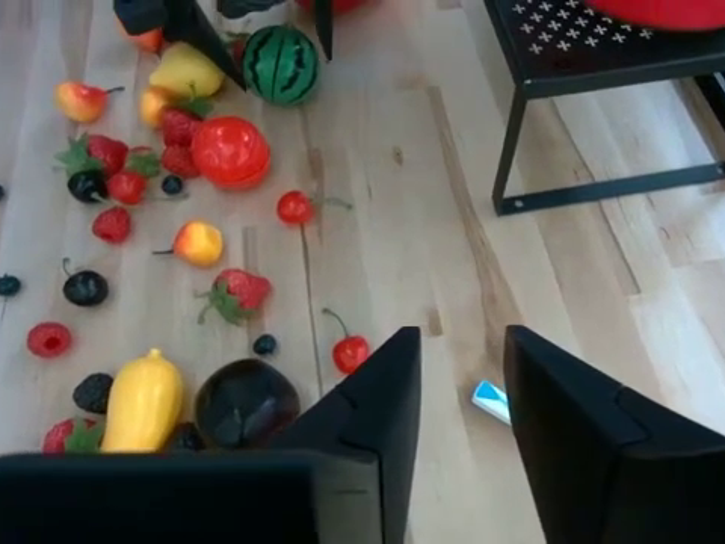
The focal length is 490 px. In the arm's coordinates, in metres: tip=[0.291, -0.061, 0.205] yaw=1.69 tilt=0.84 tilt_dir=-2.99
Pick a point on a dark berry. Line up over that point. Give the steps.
Dark berry: at (89, 395)
Going straight down, the gripper lands at: (452, 462)
Error right in the picture ≈ -0.219 m
Error up in the picture ≈ 0.034 m
Picture right, in the arm's axes = (cos(yaw), sin(yaw)) = (cos(1.69), sin(1.69)) = (-0.119, 0.993)
Picture up, in the arm's axes = (-sin(yaw), cos(yaw)) = (-0.993, -0.119)
Move = error right · picture right + error up · picture up = -0.219 · (-0.119, 0.993) + 0.034 · (-0.993, -0.119) = (-0.008, -0.222) m
Target = tip + move = (0.291, -0.061) + (-0.008, -0.222) = (0.283, -0.283) m
Length of the move = √((-0.008)² + (-0.222)²) = 0.222 m
Already lined up (within 0.02 m)? 0.222 ≥ 0.02, so no
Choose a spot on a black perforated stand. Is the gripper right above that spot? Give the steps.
Black perforated stand: at (576, 52)
Going straight down, the gripper lands at: (452, 462)
Error right in the picture ≈ 0.068 m
Error up in the picture ≈ 0.189 m
Picture right, in the arm's axes = (cos(yaw), sin(yaw)) = (cos(1.69), sin(1.69)) = (-0.119, 0.993)
Picture up, in the arm's axes = (-sin(yaw), cos(yaw)) = (-0.993, -0.119)
Move = error right · picture right + error up · picture up = 0.068 · (-0.119, 0.993) + 0.189 · (-0.993, -0.119) = (-0.196, 0.045) m
Target = tip + move = (0.291, -0.061) + (-0.196, 0.045) = (0.095, -0.016) m
Length of the move = √((-0.196)² + 0.045²) = 0.201 m
Lined up (within 0.02 m)? 0.201 ≥ 0.02, so no
